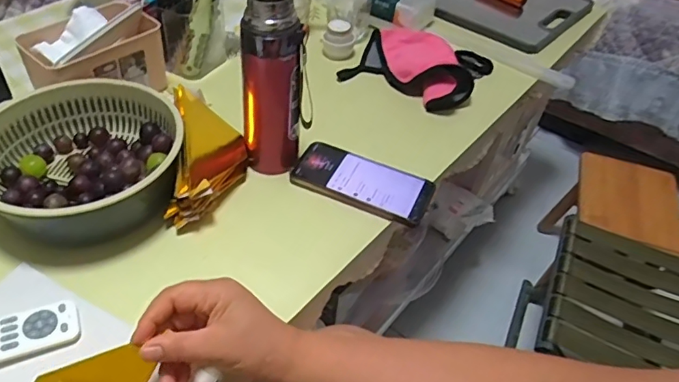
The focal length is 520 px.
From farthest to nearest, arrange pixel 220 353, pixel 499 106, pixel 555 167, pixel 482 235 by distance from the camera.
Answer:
pixel 555 167
pixel 482 235
pixel 499 106
pixel 220 353

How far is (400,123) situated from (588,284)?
399 mm

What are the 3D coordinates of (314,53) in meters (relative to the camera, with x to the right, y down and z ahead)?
(-0.041, -0.223, 0.835)

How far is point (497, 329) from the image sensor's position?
1321mm

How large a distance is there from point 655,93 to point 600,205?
39.2 cm

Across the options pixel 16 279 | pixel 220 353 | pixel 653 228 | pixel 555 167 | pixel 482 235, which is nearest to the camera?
pixel 220 353

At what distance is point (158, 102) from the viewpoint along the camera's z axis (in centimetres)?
60.3

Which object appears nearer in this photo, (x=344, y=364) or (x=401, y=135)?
(x=344, y=364)

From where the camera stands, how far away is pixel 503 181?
1.198 metres

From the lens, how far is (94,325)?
0.453 m

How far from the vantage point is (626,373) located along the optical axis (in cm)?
37.1

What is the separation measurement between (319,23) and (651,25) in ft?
2.802

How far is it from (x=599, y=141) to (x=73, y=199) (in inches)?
56.11

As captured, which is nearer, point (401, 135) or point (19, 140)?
point (19, 140)

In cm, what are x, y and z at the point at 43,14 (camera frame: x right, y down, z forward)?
(-50.7, -30.2, 83.4)

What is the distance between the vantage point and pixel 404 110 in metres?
0.770

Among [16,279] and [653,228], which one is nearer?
[16,279]

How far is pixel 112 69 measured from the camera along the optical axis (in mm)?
656

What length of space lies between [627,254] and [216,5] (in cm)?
77.6

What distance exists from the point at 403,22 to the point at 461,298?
715mm

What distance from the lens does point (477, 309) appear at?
1.303m

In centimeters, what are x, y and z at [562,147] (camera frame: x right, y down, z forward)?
(64.3, -12.7, 156.3)

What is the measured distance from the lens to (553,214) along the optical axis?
1.262m
